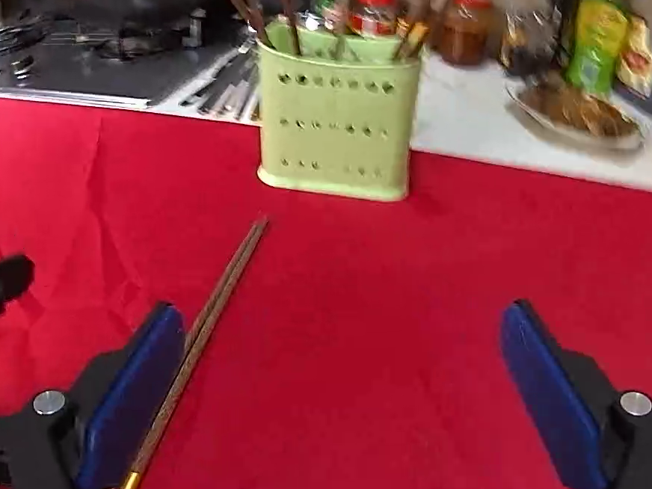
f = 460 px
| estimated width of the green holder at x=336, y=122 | 0.13 m. |
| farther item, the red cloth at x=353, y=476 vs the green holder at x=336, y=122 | The green holder. |
